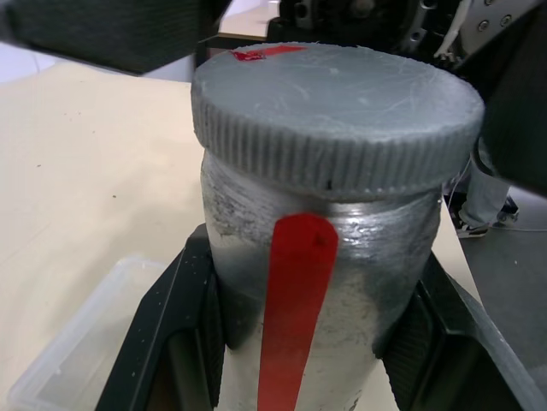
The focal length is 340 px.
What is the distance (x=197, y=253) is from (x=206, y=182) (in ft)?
0.060

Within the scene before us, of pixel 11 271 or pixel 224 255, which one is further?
pixel 11 271

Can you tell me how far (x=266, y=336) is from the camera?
0.065m

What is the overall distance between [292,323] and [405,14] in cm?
10.6

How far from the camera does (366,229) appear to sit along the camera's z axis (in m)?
0.054

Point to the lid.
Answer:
(337,107)

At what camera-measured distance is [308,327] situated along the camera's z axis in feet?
0.201

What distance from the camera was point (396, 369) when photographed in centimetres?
7.3

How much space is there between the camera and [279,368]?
6.9 centimetres

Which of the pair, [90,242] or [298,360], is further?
[90,242]

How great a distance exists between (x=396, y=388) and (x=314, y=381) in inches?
0.72

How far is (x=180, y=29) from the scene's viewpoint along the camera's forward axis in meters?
0.065

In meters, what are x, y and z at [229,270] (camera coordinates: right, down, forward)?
(-0.008, 0.012, 0.063)

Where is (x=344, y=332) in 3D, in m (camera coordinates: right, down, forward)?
(0.013, 0.023, 0.062)

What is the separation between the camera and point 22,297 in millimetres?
250

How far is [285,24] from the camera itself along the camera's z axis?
0.121 meters

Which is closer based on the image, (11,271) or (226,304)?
(226,304)

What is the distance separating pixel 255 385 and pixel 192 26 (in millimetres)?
78
